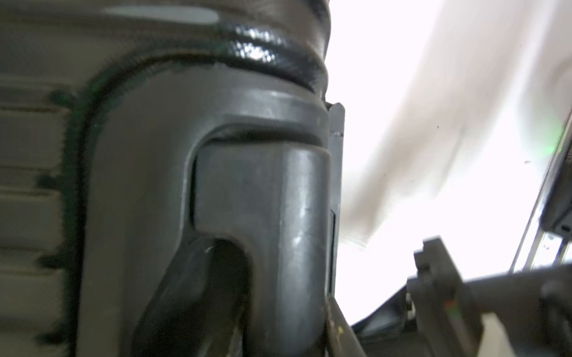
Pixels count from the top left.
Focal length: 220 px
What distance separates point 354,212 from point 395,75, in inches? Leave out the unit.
6.3
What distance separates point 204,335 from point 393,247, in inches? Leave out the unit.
10.0
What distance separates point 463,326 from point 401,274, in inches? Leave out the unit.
6.2
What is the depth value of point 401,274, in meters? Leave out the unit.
0.267
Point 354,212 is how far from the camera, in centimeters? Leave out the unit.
26.8
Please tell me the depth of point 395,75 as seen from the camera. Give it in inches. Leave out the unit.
10.4
